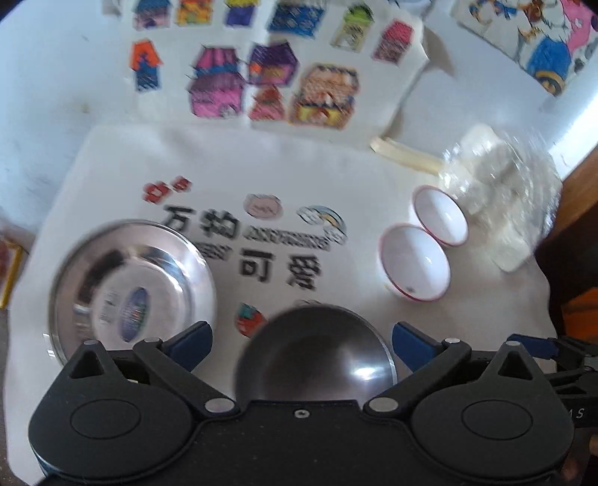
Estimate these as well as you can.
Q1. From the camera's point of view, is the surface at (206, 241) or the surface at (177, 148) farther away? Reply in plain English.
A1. The surface at (177, 148) is the more distant one.

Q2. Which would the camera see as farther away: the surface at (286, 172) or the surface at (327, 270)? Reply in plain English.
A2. The surface at (286, 172) is more distant.

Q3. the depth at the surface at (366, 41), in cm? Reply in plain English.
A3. That's 24.7 centimetres.

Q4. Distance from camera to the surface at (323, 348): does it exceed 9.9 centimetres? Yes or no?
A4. yes

